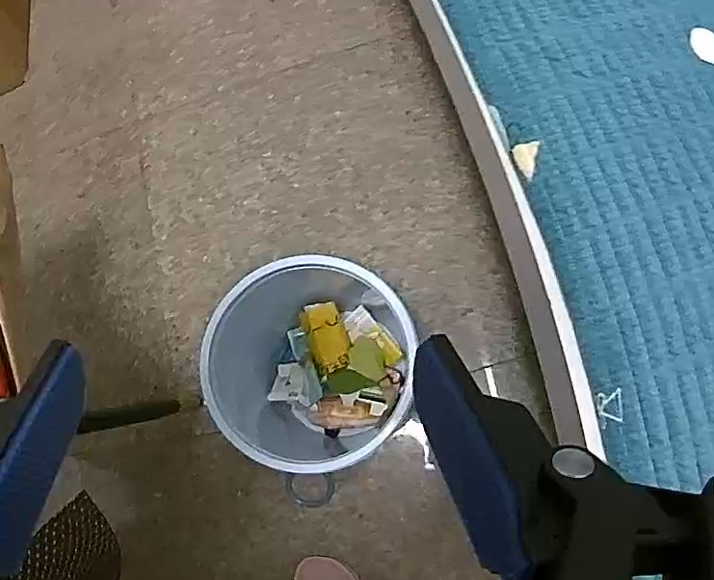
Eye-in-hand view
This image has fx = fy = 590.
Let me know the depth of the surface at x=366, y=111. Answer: 99.3 cm.
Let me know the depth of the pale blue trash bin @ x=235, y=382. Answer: 74.3 cm.
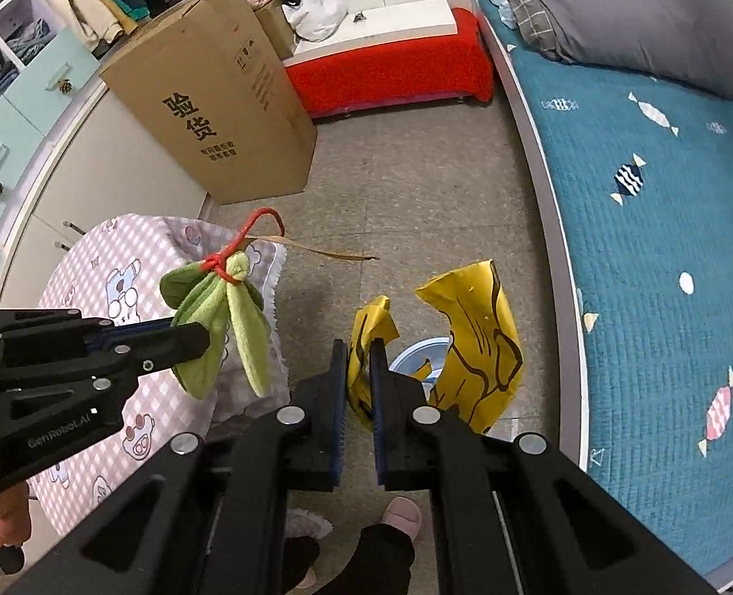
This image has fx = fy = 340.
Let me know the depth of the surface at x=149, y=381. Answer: 32.1 cm.
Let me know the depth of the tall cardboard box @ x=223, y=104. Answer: 88.7 cm.
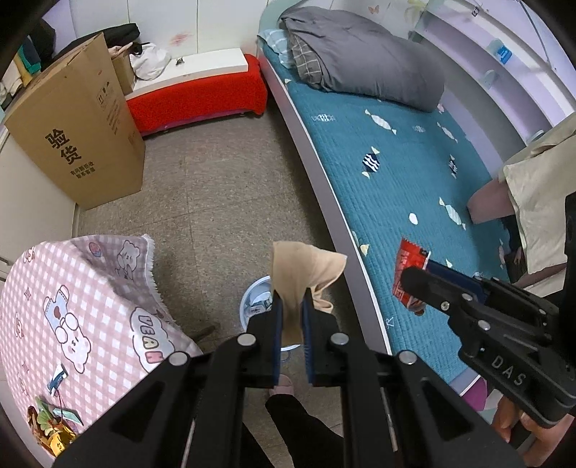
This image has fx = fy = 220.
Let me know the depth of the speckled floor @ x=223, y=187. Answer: 107.0 cm.
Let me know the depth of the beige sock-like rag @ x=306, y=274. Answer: 11.5 cm.
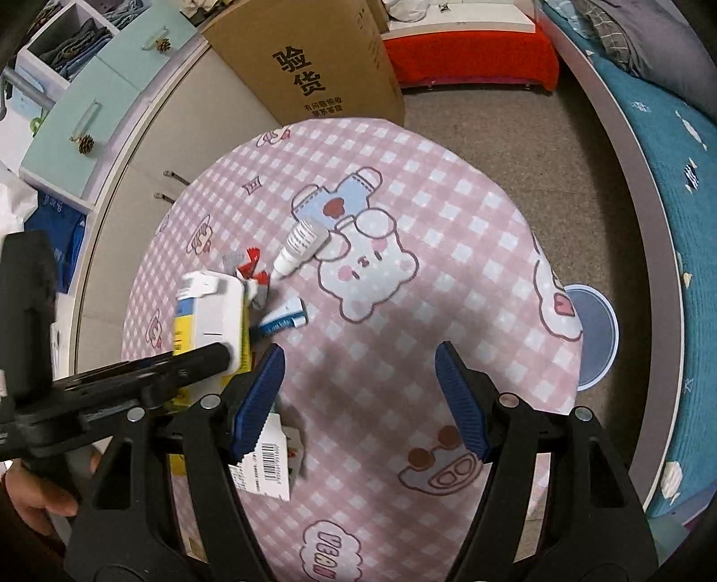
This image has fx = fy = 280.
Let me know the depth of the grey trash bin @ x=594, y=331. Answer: 53.1 cm.
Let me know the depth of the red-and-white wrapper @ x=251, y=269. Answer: 24.3 cm.
